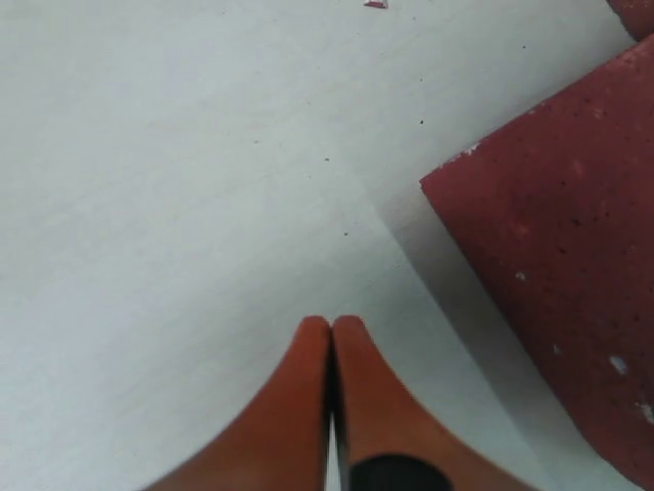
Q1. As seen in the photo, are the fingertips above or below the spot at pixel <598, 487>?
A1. The fingertips appear above the spot at pixel <598, 487> in the photo.

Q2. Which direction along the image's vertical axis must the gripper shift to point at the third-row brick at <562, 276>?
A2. Camera frame says up.

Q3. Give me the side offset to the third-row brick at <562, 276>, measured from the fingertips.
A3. It comes to 2.5 inches to the right.

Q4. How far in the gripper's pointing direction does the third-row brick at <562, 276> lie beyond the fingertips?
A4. The third-row brick at <562, 276>: 0.9 inches.

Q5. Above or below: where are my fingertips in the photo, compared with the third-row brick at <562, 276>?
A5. In the photo, the fingertips are below the third-row brick at <562, 276>.

